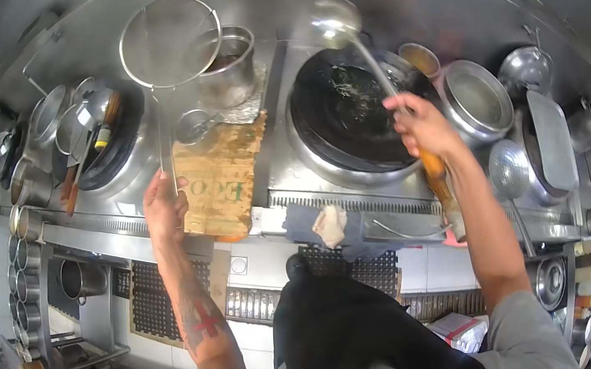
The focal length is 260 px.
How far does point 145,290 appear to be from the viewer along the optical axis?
1.428 metres

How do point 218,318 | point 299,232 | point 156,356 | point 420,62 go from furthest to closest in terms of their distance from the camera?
point 156,356
point 420,62
point 299,232
point 218,318

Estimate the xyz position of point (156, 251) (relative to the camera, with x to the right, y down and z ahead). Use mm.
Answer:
(-232, 102, 363)

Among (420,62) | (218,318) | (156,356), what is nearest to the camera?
(218,318)

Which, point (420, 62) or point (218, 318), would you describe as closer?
point (218, 318)

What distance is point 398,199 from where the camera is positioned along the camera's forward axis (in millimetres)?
817

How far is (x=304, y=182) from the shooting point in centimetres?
80.9

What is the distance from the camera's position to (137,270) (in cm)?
146.3

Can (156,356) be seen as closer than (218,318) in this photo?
No

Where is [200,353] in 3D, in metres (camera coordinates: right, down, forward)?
(-0.169, 0.275, 0.334)

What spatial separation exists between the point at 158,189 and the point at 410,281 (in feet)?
4.842

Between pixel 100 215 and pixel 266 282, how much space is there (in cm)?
97.1

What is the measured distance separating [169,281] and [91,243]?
0.850 m

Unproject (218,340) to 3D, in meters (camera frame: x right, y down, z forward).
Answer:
(-0.137, 0.257, 0.358)

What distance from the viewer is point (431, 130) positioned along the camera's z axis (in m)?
0.326

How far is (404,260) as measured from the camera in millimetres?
1377

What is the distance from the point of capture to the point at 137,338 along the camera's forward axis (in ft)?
4.204

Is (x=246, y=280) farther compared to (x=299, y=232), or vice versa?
(x=246, y=280)

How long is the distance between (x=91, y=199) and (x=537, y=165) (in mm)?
1853

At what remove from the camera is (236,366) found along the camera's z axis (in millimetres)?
350

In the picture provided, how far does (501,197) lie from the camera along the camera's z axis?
0.719m

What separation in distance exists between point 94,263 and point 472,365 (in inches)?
74.74

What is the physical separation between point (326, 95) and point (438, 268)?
128.3 centimetres
